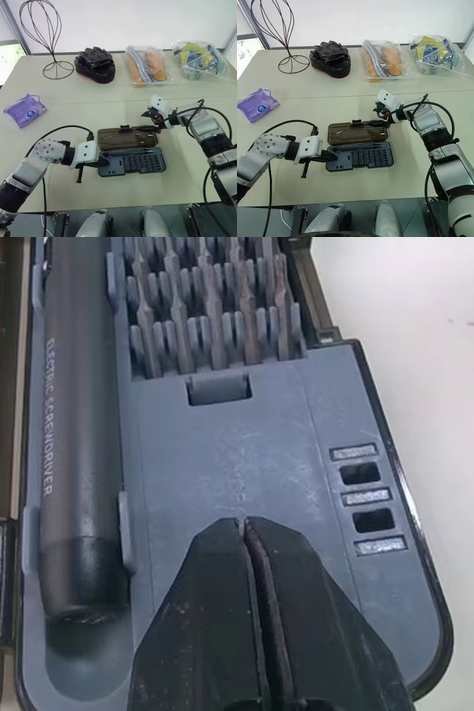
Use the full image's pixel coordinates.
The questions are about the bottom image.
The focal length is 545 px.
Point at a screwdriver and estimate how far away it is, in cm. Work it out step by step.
Pixel: (71, 439)
Edges: (46, 393), (117, 391)
Apparent span = sqrt((117 - 46)**2 + (393 - 391)**2) = 71 px
True span ~ 1.5 cm
Depth = focal length * true span / apparent span = 545 * 1.5 / 71 = 11.5 cm
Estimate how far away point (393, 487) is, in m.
0.11
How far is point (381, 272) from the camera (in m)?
0.15
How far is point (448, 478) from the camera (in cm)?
12.4
